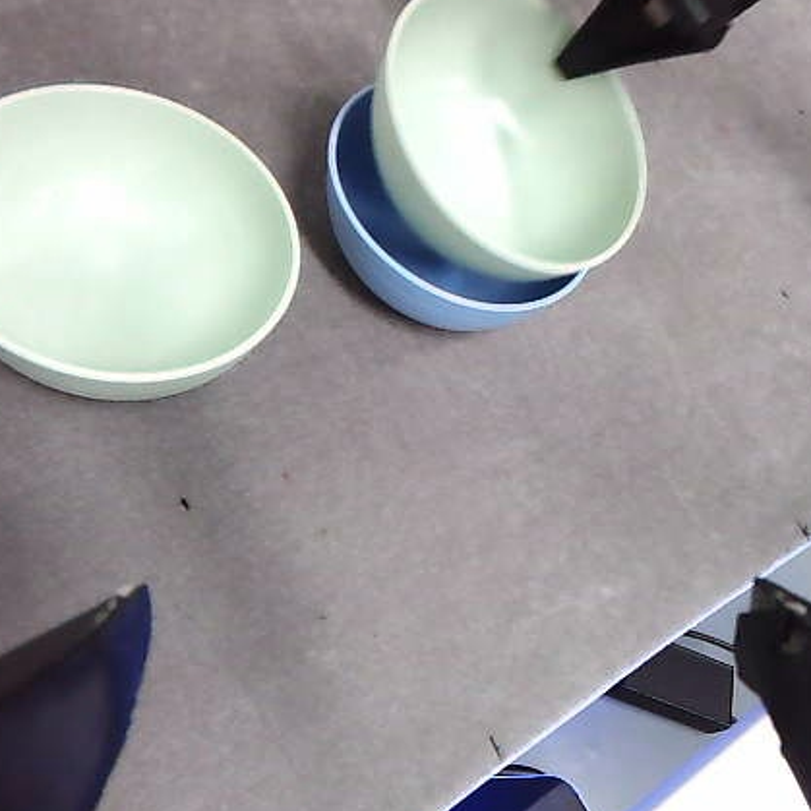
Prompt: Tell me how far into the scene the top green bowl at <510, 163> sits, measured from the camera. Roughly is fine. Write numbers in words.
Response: four hundred sixty-four millimetres

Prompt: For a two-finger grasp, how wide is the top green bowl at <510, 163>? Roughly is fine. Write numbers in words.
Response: one hundred forty-two millimetres

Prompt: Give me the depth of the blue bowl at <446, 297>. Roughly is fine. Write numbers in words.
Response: three hundred eighty-three millimetres

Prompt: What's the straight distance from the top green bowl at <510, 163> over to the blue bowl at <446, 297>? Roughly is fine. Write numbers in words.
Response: one hundred twenty-one millimetres

